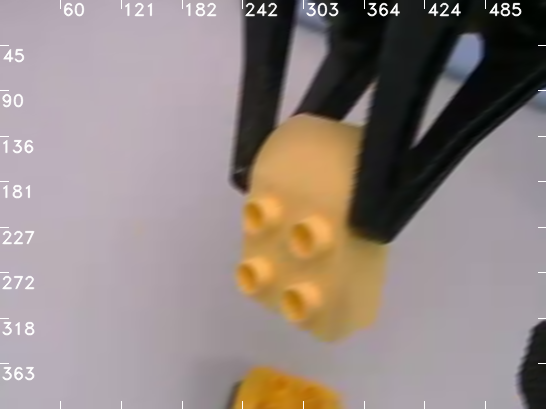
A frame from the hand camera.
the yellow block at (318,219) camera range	0.12 m
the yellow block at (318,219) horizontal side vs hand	Right
